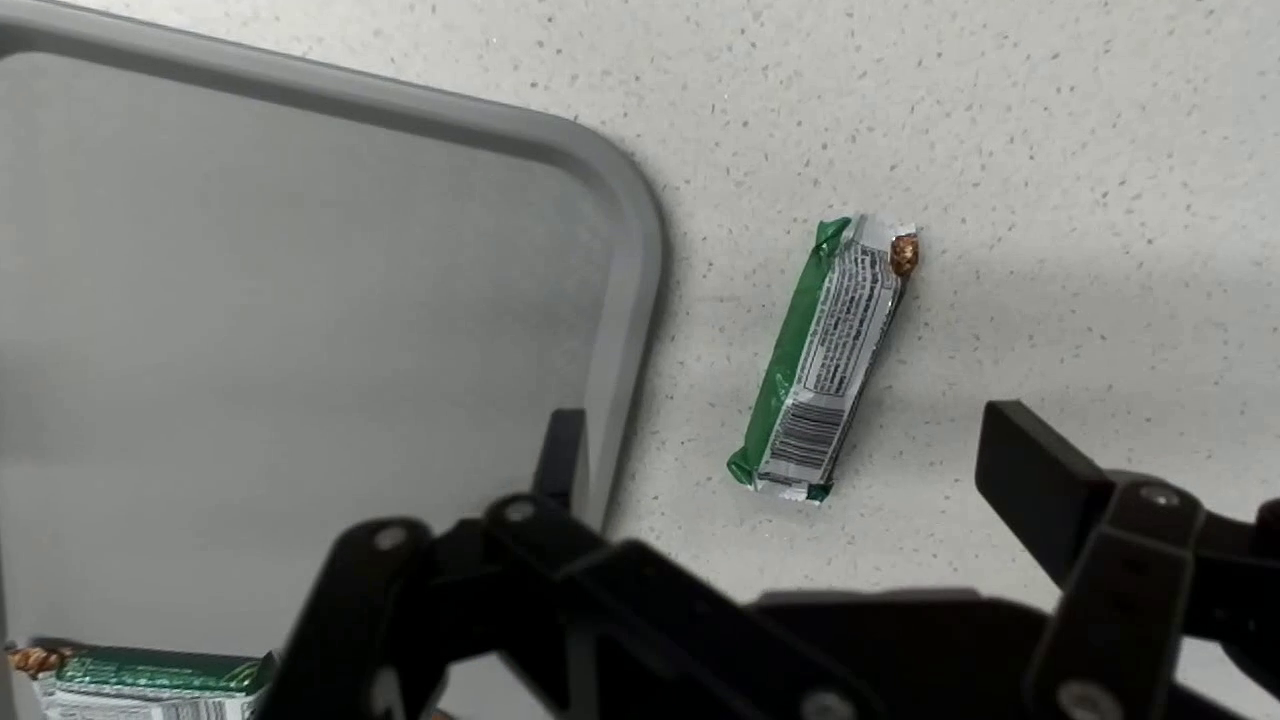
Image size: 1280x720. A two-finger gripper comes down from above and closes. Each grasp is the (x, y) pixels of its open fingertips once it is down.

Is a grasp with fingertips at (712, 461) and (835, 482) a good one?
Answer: No

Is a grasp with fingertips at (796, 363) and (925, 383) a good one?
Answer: No

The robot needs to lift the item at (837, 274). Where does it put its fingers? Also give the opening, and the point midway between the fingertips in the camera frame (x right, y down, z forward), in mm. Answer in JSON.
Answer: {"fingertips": [[749, 343], [877, 373]], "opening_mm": 61, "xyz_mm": [75, 3, 328]}

